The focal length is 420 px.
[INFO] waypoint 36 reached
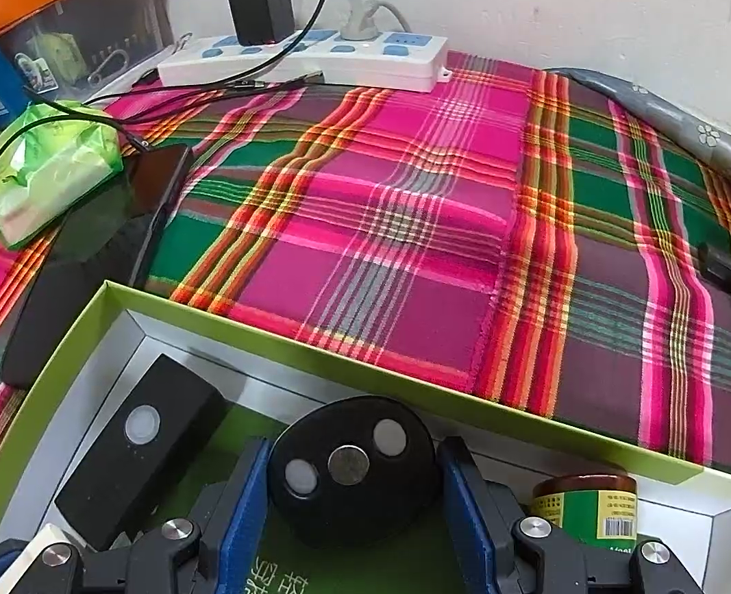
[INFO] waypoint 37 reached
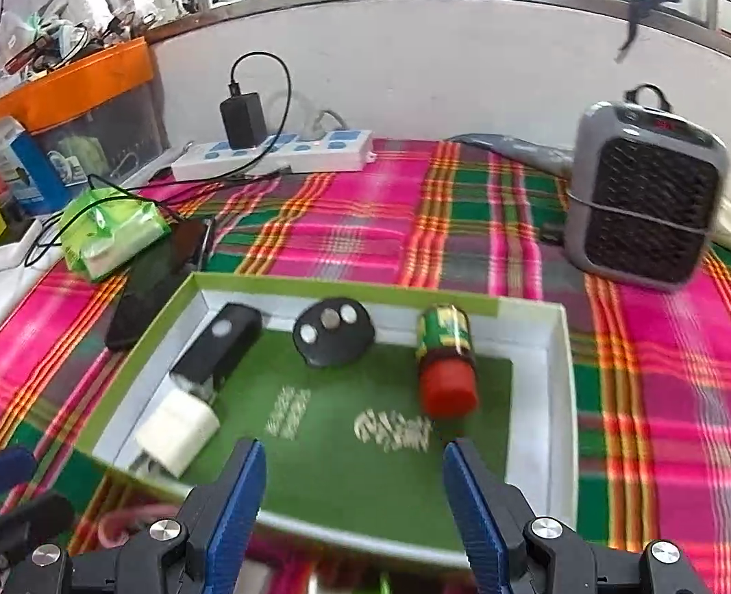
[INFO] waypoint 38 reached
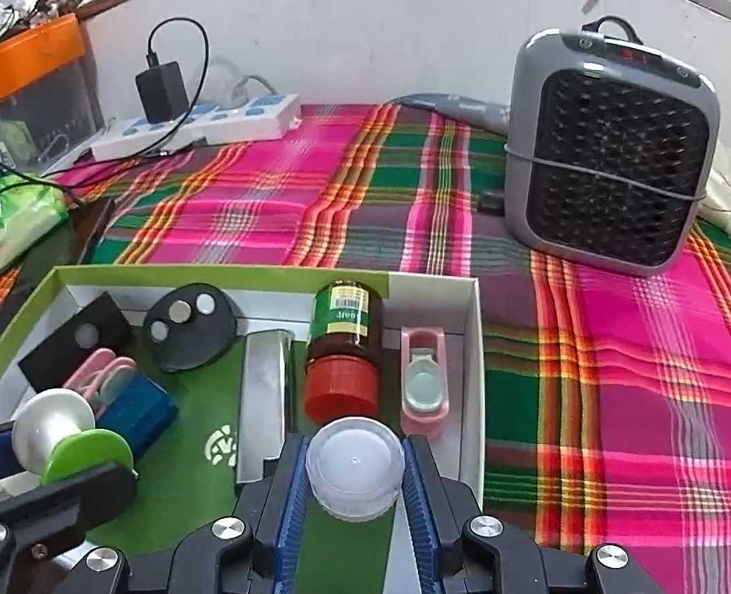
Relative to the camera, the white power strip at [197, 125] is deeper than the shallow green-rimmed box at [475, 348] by 22.9 centimeters.
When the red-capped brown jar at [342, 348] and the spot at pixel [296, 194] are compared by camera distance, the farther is the spot at pixel [296, 194].
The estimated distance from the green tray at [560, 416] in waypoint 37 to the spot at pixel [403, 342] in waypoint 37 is 10.2 centimeters.
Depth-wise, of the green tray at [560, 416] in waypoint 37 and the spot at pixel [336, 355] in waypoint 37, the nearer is the green tray at [560, 416] in waypoint 37.
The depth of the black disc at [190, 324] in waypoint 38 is 18.3 centimeters.
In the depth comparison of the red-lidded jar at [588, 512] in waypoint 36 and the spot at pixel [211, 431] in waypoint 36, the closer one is the red-lidded jar at [588, 512] in waypoint 36.
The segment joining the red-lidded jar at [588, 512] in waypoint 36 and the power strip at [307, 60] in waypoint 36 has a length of 32.1 centimeters.
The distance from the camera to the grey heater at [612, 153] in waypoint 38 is 17.5 centimeters.
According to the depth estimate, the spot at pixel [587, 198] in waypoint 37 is 25.2 centimeters from the camera.
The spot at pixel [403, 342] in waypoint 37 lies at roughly 24.9 centimeters from the camera.
